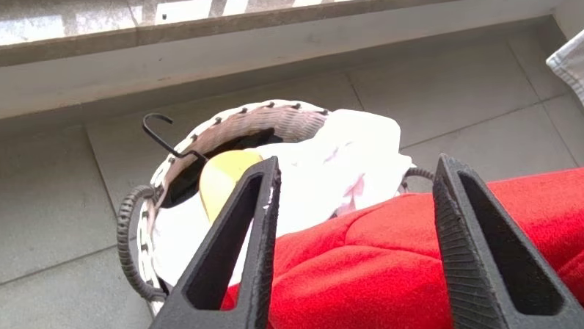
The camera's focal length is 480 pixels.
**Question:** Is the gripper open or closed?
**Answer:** Open

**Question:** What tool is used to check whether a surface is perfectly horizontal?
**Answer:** A spirit level

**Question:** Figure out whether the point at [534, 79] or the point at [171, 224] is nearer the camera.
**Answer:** The point at [171, 224].

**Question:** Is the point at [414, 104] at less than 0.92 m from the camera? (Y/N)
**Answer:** N.

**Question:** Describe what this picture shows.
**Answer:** A black two-fingered gripper reaches over a red cloth next to a woven basket holding white cloth, a black hook and a yellow-orange object on a grey tiled floor.

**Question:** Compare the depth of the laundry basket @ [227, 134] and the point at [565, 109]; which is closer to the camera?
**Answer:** The laundry basket @ [227, 134].

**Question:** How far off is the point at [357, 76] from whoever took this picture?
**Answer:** 1.26 m.

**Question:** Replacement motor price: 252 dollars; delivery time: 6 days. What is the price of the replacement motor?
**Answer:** 252 dollars

